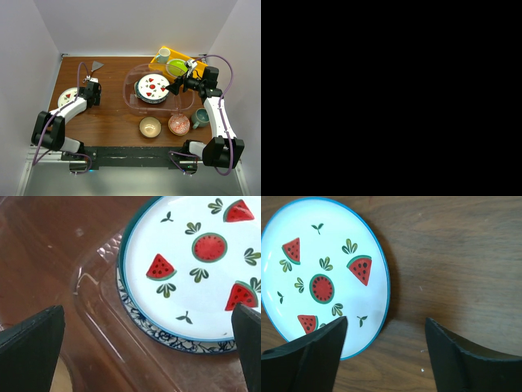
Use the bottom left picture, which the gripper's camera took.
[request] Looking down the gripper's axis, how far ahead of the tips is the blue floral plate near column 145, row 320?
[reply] Approximately 9.4 centimeters.
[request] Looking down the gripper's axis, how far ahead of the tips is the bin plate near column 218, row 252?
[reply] Approximately 14.6 centimeters.
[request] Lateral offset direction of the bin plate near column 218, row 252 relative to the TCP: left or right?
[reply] Right for the bin plate near column 218, row 252.
